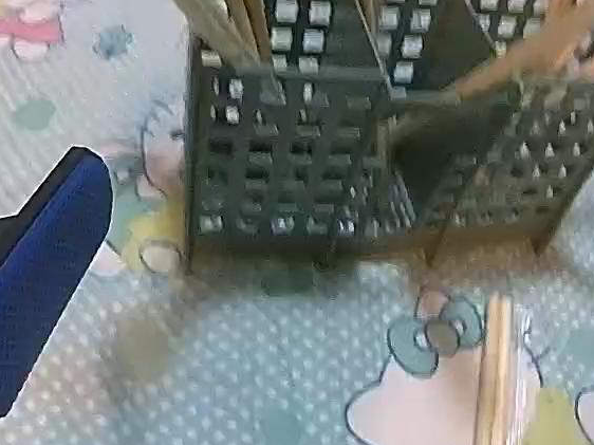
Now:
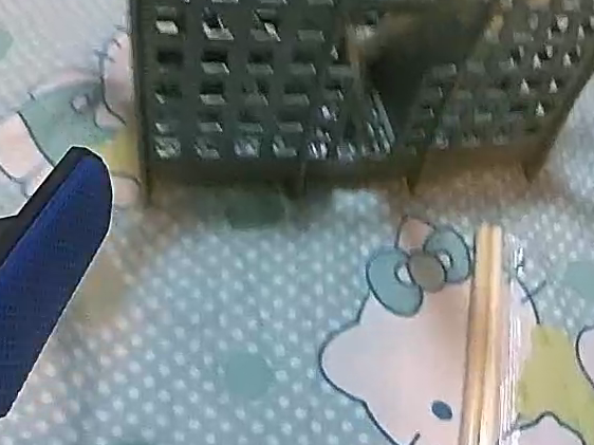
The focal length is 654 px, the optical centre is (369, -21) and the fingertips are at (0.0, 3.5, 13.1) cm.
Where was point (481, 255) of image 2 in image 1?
[492, 323]
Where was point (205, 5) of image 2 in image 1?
[256, 107]
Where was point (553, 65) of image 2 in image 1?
[563, 153]
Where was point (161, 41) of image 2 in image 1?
[212, 133]
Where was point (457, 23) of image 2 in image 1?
[478, 119]
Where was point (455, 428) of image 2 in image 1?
out of view
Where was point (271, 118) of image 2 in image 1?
[306, 200]
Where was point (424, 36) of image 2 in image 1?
[446, 128]
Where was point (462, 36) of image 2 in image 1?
[482, 131]
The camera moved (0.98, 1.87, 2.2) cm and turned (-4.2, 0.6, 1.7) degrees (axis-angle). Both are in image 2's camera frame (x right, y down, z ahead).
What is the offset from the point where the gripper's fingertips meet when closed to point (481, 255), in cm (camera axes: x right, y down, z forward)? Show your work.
Match in image 1: (492, 323)
Lens distortion: too large to triangulate
Depth by eye ≈ 23.3 cm
Right of the camera ≈ 4.3 cm
Down from the camera ≈ 10.6 cm
Offset = (right, down, depth) − fingertips = (4.3, 10.6, 23.3) − (0.0, 3.5, 13.1) = (4.3, 7.1, 10.2) cm
Is that point where the fingertips would close? no
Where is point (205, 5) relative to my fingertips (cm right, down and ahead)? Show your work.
Match in image 1: (256, 107)
Lens distortion: small
With the camera's turn undone = (256, 107) rotated by (4.2, -0.6, -1.7) degrees = (253, 61)
Parallax in y = 61 − 5 = 56 px
Pixels from centre = 61 − (-21) = 82 px
Depth = (focal length × move down − pixels from centre × move ahead) / parallax = (654 × 1.87 − 82 × 2.2) / 56 = (1222.98 − 180.4) / 56 = 1042.58 / 56 = 18.6 cm
Right of the camera = (x − centre x) × depth / focal length = (205 − 369) × 18.6 / 654 = -4.7 cm
Down from the camera = (y − centre y) × depth / focal length = (5 − (-21)) × 18.6 / 654 = 0.7 cm
Offset = (right, down, depth) − fingertips = (-4.7, 0.7, 18.6) − (0.0, 3.5, 13.1) = (-4.7, -2.8, 5.5) cm
Is that point where the fingertips would close? no
